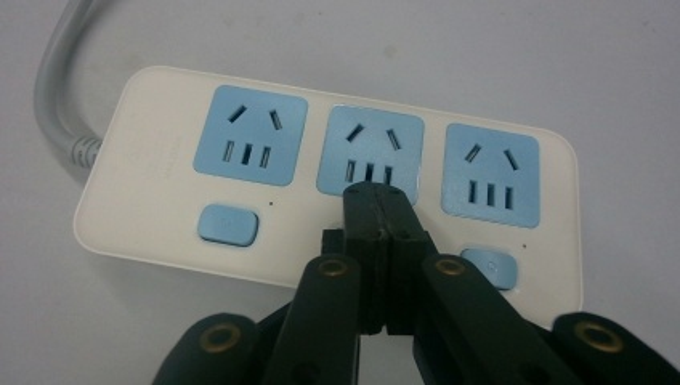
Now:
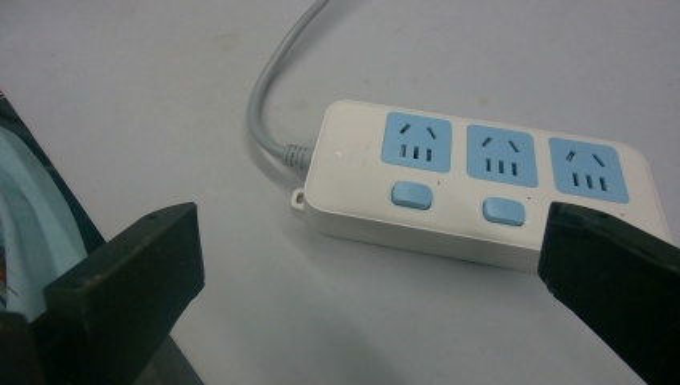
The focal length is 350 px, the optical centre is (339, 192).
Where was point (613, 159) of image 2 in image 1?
[531, 157]
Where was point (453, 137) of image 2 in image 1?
[306, 126]
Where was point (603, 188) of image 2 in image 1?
[508, 205]
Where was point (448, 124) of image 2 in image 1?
[303, 104]
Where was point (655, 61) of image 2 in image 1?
out of view
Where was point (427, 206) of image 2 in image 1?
[248, 241]
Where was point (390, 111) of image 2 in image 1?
[221, 84]
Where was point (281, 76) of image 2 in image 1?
[106, 14]
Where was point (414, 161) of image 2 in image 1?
[242, 168]
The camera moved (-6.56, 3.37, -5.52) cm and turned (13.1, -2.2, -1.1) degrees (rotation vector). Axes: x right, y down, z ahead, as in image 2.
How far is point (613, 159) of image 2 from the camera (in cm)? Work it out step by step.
In image 1: (531, 157)
Lens distortion: small
With the camera's turn undone = (531, 157) rotated by (-13.1, 2.2, 1.1) degrees = (550, 241)
Shift in y = 241 - 159 = 82 px
Pixels from centre = 241 - 192 = 49 px
Depth = (focal length × move down - pixels from centre × move ahead) / shift = (350 × 3.37 - 49 × (-5.52)) / 82 = (1179.5 - (-270.48)) / 82 = 1449.98 / 82 = 17.7 cm
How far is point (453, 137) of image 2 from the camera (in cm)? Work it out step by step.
In image 1: (306, 126)
Lens distortion: small
With the camera's turn undone = (306, 126) rotated by (-13.1, 2.2, 1.1) degrees = (320, 206)
Shift in x = 320 - 453 = -133 px
Pixels from centre = 320 - 339 = -19 px
Depth = (focal length × move right - pixels from centre × move ahead) / shift = (350 × (-6.56) - (-19) × (-5.52)) / (-133) = (-2296 - 104.88) / (-133) = -2400.88 / (-133) = 18.1 cm
